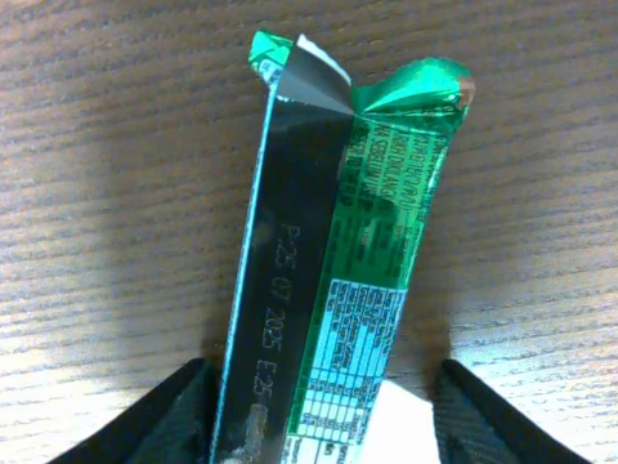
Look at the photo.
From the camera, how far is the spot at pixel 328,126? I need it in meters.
About 0.066 m
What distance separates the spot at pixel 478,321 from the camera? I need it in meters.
About 0.093 m
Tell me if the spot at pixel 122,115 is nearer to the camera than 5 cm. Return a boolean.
False
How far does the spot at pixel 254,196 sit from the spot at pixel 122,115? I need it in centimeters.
About 3.7 cm
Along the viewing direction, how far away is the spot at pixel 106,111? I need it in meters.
About 0.085 m
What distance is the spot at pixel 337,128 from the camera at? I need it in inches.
About 2.6 in
